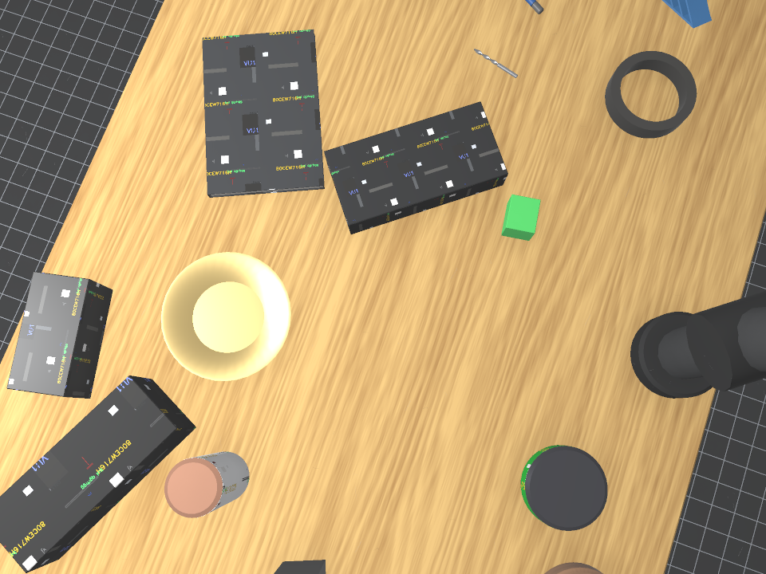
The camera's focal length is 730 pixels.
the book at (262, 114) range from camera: 33.4 inches
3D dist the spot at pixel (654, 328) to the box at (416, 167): 12.2 inches
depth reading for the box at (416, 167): 31.7 inches
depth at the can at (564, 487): 29.4 inches
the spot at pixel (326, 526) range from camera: 30.6 inches
